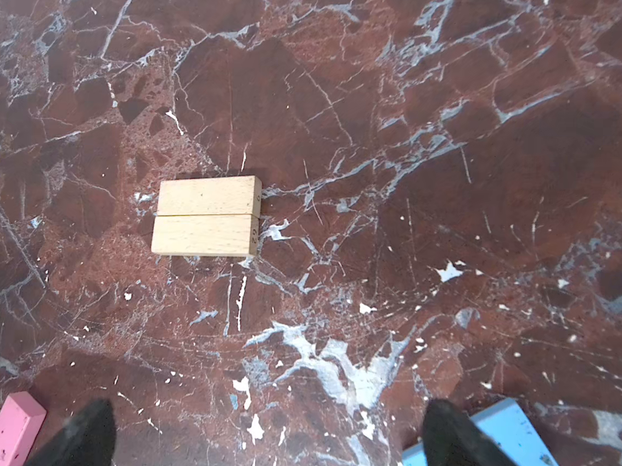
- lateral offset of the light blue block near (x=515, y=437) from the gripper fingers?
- right 116 millimeters
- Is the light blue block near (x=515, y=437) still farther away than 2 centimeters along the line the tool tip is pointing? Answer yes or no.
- yes
